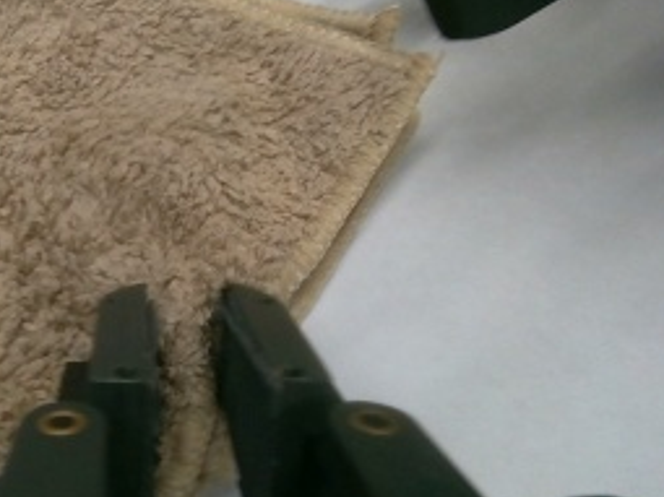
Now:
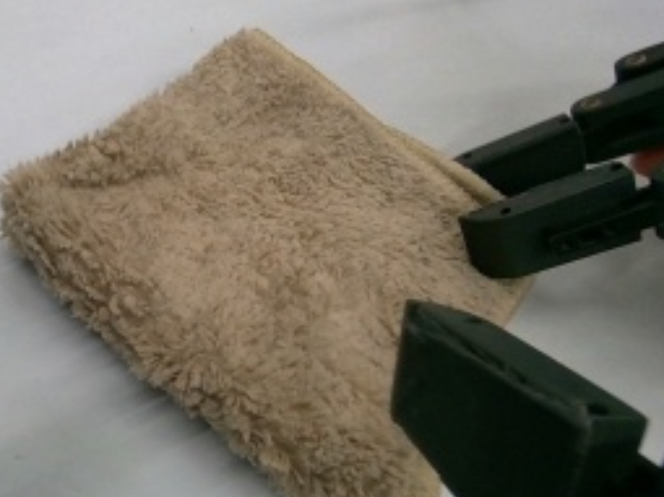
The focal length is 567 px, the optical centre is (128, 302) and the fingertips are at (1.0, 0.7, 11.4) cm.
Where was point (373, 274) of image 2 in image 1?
[154, 179]
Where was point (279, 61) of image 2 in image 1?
out of view
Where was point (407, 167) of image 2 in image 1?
[212, 13]
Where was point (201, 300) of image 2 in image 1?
out of view
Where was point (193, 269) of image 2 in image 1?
out of view
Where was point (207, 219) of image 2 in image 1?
out of view
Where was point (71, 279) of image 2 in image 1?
out of view
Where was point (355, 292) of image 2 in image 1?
[129, 215]
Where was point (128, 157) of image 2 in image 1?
out of view
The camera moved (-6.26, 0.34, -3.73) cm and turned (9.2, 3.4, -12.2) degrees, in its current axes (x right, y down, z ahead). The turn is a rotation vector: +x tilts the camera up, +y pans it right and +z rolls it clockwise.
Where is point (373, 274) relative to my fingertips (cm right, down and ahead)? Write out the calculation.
In image 1: (154, 179)
Lens distortion: small
Corrected for the turn = (154, 179) rotated by (-9.2, -3.4, 12.2) degrees = (136, 276)
Disparity in x = 136 - 373 = -237 px
Pixels from centre = 136 - 128 = 8 px
Depth = (focal length · move right - pixels from centre · move ahead) / disparity = (567 · (-6.26) - 8 · (-3.73)) / (-237) = (-3549.42 - (-29.84)) / (-237) = -3519.58 / (-237) = 14.9 cm
Right of the camera = (x - centre x) · depth / focal length = (373 - 128) · 14.9 / 567 = 6.4 cm
Down from the camera = (y - centre y) · depth / focal length = (274 - 302) · 14.9 / 567 = -0.7 cm
Offset = (right, down, depth) - fingertips = (6.4, -0.7, 14.9) - (1.0, 0.7, 11.4) = (5.4, -1.4, 3.5) cm
Would closing now pinch that exact spot? no
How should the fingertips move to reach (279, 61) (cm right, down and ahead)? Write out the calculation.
In image 1: out of view, so can't triangulate
Estimated depth ≈ 18.9 cm
Right of the camera = (x - centre x) · depth / focal length = (279 - 128) · 18.9 / 567 = 5.0 cm
Down from the camera = (y - centre y) · depth / focal length = (61 - 302) · 18.9 / 567 = -8.0 cm
Offset = (right, down, depth) - fingertips = (5.0, -8.0, 18.9) - (1.0, 0.7, 11.4) = (4.0, -8.7, 7.5) cm
Would closing now pinch that exact spot? no
